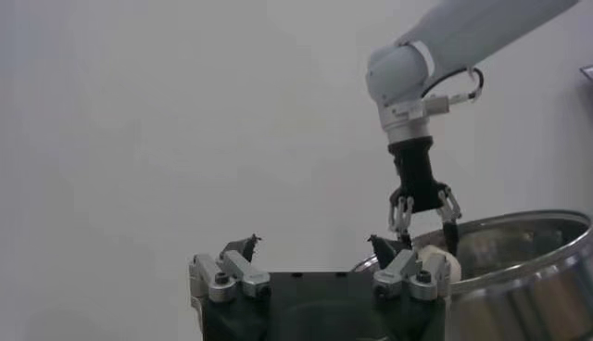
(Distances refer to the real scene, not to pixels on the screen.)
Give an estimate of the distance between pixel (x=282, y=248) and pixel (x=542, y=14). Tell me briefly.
Best guess: 59 centimetres.

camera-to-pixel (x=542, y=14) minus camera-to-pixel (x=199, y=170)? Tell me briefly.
Something like -37 centimetres.

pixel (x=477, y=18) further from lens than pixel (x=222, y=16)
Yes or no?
No

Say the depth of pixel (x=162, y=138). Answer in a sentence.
The camera is 68 centimetres from pixel (x=162, y=138).

